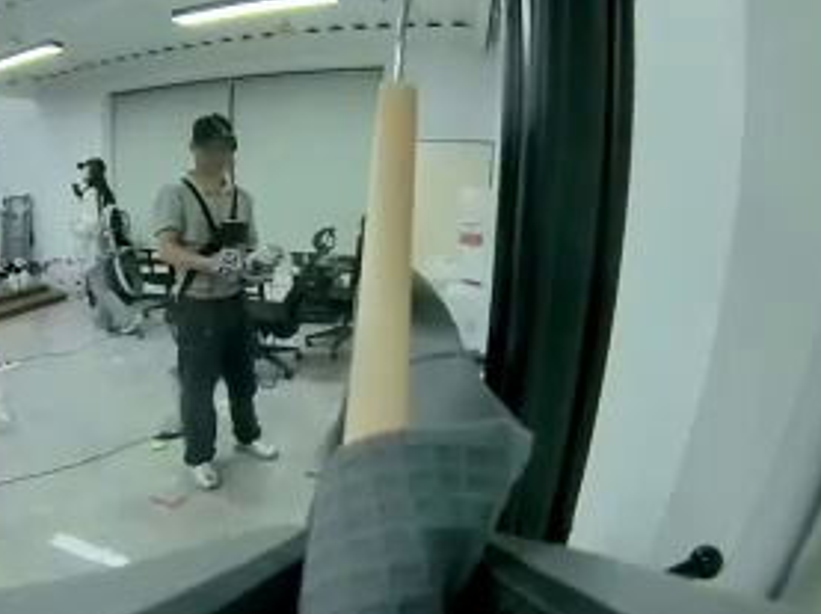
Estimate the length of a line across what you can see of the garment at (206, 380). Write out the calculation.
True size ≈ 32.9 cm
Opposite edges: (178, 382), (252, 377)
Apparent size = √((252 − 178)² + (382 − 377)²) = 74 px
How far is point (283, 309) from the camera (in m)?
3.240
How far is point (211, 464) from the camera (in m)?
1.921
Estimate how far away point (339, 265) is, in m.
3.646
